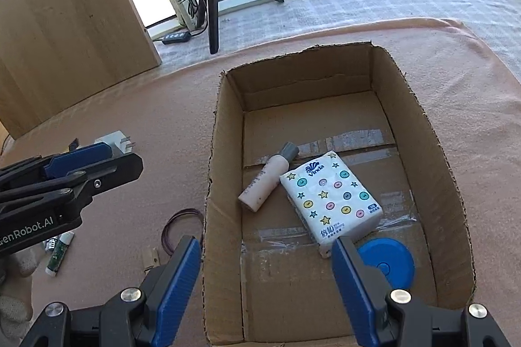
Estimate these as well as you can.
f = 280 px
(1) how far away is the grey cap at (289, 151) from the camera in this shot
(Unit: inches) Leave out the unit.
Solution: 10.0
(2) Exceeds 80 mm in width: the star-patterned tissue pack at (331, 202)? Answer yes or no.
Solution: no
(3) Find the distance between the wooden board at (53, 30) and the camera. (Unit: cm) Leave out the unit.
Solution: 37.1
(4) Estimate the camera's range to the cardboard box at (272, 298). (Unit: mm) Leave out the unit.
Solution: 203
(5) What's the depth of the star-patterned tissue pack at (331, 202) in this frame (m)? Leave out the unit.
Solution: 0.202
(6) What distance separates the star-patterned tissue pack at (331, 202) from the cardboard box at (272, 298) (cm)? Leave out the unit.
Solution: 9.0
